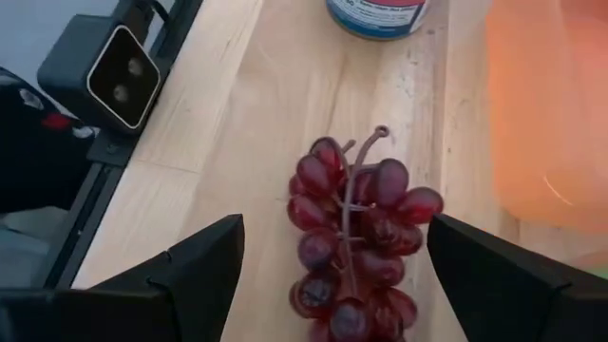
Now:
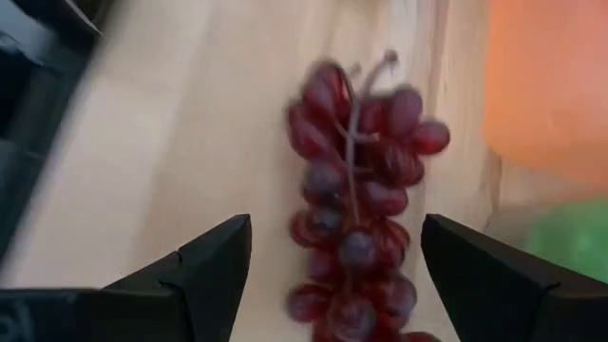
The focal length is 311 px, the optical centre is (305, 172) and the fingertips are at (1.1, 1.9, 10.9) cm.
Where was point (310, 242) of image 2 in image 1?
[306, 313]
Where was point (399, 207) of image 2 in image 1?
[396, 276]
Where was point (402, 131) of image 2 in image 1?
[390, 199]
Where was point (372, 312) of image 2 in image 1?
out of view
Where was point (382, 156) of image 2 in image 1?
[372, 225]
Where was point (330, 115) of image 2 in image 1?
[323, 188]
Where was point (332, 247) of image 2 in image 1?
[326, 319]
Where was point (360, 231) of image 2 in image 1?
[350, 303]
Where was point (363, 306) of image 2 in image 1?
out of view
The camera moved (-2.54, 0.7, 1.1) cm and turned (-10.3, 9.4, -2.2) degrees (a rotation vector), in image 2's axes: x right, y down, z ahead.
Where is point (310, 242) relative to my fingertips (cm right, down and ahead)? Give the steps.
Match in image 1: (306, 313)
Lens distortion: small
With the camera's turn undone = (306, 313) rotated by (10.3, -9.4, 2.2) degrees = (252, 250)
Parallax in x = 252 - 310 = -58 px
Pixels from centre = 252 - 305 = -53 px
Depth = (focal length · move right - pixels from centre · move ahead) / parallax = (311 · (-2.54) - (-53) · 1.1) / (-58) = (-789.94 - (-58.3)) / (-58) = -731.64 / (-58) = 12.6 cm
Right of the camera = (x - centre x) · depth / focal length = (310 - 305) · 12.6 / 311 = 0.2 cm
Down from the camera = (y - centre y) · depth / focal length = (242 - 172) · 12.6 / 311 = 2.8 cm
From the fingertips = (right, down, depth) - fingertips = (0.2, 2.8, 12.6) - (1.1, 1.9, 10.9) = (-0.9, 0.9, 1.7) cm
Would closing now pinch that exact spot? maybe
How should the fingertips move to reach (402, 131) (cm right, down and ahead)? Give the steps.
Match in image 1: (390, 199)
Lens distortion: small
With the camera's turn undone = (390, 199) rotated by (10.3, -9.4, 2.2) degrees = (337, 145)
Parallax in x = 337 - 402 = -65 px
Pixels from centre = 337 - 305 = 32 px
Depth = (focal length · move right - pixels from centre · move ahead) / parallax = (311 · (-2.54) - 32 · 1.1) / (-65) = (-789.94 - 35.2) / (-65) = -825.14 / (-65) = 12.7 cm
Right of the camera = (x - centre x) · depth / focal length = (402 - 305) · 12.7 / 311 = 4.0 cm
Down from the camera = (y - centre y) · depth / focal length = (131 - 172) · 12.7 / 311 = -1.7 cm
From the fingertips = (right, down, depth) - fingertips = (4.0, -1.7, 12.7) - (1.1, 1.9, 10.9) = (2.9, -3.6, 1.8) cm
Would closing now pinch that exact spot? no
